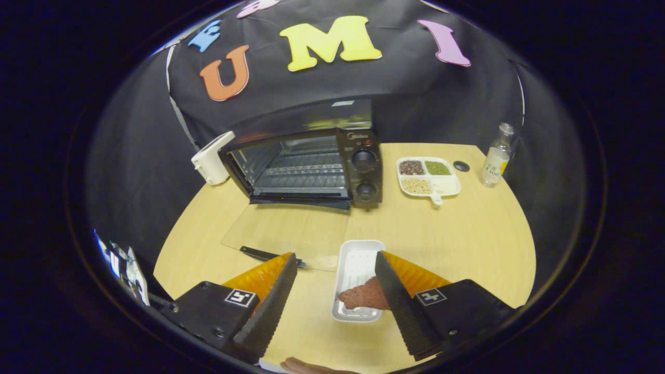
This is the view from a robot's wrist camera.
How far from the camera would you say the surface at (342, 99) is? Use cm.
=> 53.8 centimeters
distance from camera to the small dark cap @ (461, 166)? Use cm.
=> 40.4 centimeters
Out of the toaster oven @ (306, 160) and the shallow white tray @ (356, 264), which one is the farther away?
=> the toaster oven
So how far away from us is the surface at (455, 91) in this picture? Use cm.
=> 40.2 centimeters
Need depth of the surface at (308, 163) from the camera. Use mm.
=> 467 millimeters
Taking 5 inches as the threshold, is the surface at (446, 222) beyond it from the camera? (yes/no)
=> yes
